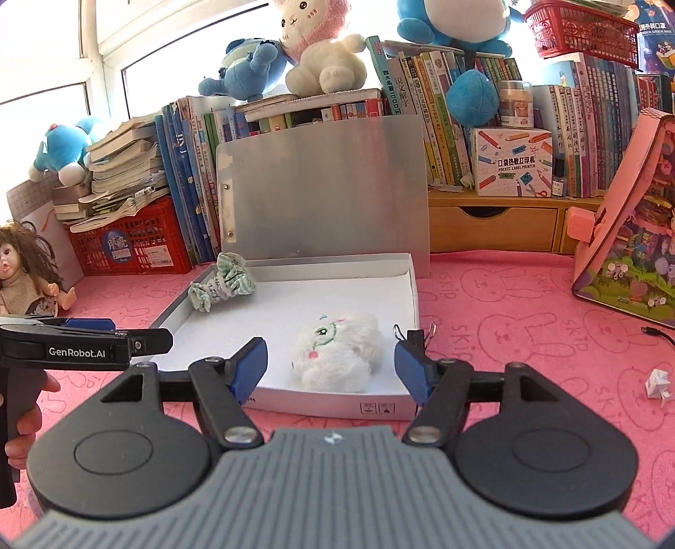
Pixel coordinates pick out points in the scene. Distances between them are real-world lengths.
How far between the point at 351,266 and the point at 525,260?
9.99 inches

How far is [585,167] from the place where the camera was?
345 mm

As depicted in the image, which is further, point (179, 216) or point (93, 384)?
point (179, 216)

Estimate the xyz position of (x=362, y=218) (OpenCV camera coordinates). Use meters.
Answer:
(0.039, -0.068, 0.429)

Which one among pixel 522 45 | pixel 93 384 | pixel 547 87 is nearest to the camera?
pixel 93 384

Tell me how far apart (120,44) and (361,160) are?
77.9cm

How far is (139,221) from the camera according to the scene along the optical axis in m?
0.504

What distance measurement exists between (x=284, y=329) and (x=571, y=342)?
323 millimetres

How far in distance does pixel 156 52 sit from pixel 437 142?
2.413ft

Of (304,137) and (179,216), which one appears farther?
(179,216)

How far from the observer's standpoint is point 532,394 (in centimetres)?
7.2

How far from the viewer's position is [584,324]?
27.1 cm

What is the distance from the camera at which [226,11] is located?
0.485m

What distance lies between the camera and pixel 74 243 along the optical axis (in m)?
0.576

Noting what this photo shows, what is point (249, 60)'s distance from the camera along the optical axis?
42.0 centimetres

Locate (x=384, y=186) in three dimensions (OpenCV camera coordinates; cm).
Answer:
(6.8, -11.0, 40.7)

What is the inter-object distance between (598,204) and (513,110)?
193 mm

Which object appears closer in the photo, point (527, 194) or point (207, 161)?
point (527, 194)

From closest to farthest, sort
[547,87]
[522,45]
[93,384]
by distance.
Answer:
1. [93,384]
2. [547,87]
3. [522,45]

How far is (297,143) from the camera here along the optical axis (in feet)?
1.396

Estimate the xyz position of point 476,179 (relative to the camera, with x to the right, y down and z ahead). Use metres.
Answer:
(0.209, -0.131, 0.416)

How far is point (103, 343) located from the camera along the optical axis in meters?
0.148

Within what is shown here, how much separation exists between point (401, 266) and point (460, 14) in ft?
1.293
